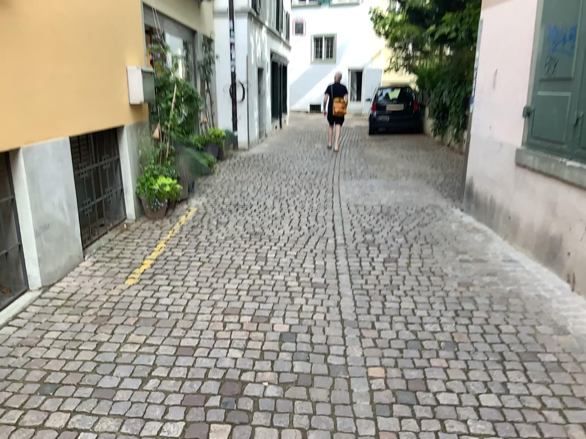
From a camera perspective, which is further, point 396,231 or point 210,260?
point 396,231

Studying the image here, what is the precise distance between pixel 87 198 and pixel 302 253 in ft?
6.18

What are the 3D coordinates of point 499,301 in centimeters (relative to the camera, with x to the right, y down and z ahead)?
(142, 55, 328)

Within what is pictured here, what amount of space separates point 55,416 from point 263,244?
101 inches

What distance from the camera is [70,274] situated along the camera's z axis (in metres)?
3.70

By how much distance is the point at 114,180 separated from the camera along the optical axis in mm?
4797

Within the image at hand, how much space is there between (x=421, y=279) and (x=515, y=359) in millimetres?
1147

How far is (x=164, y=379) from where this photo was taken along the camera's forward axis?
2.41 metres

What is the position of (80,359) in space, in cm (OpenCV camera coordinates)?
(-109, 73, 256)

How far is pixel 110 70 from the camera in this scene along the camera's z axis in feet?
14.6

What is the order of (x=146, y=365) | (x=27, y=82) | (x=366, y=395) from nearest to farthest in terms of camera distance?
(x=366, y=395), (x=146, y=365), (x=27, y=82)

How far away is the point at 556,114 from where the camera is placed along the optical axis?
3.68m

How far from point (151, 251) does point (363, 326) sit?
6.88ft

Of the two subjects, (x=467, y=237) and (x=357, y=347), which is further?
(x=467, y=237)

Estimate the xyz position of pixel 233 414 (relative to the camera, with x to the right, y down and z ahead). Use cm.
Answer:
(-24, 87, 217)

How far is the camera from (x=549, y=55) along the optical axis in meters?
3.75

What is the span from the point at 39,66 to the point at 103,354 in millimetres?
1975

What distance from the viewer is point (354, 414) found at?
2.19m

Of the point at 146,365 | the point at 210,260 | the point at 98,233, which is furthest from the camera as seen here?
the point at 98,233

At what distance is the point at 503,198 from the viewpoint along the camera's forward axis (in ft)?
15.2

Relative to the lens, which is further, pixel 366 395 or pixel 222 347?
pixel 222 347

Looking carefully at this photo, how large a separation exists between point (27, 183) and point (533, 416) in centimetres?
313

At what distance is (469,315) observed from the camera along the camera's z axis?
309cm
